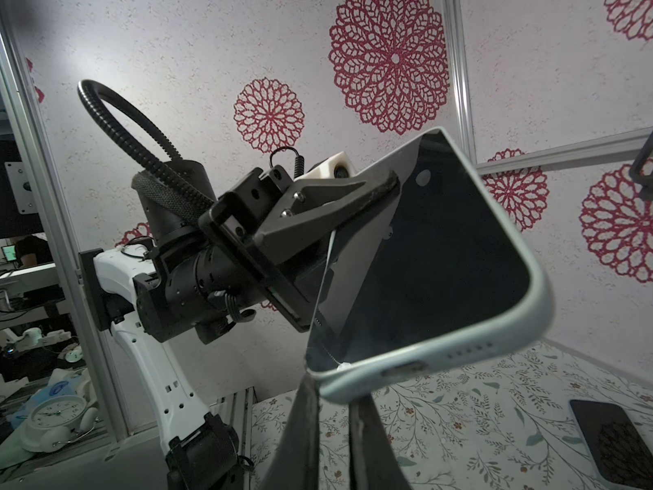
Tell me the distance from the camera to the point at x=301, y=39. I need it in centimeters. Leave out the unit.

68.2

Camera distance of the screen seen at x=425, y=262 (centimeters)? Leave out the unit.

9.0

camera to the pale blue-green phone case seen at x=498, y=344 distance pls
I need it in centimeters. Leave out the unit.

6.0

